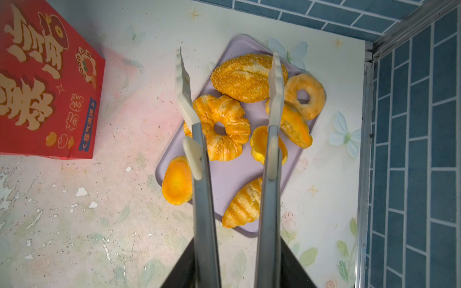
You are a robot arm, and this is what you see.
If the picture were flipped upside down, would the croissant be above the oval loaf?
yes
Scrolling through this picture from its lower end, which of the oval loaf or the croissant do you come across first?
the croissant
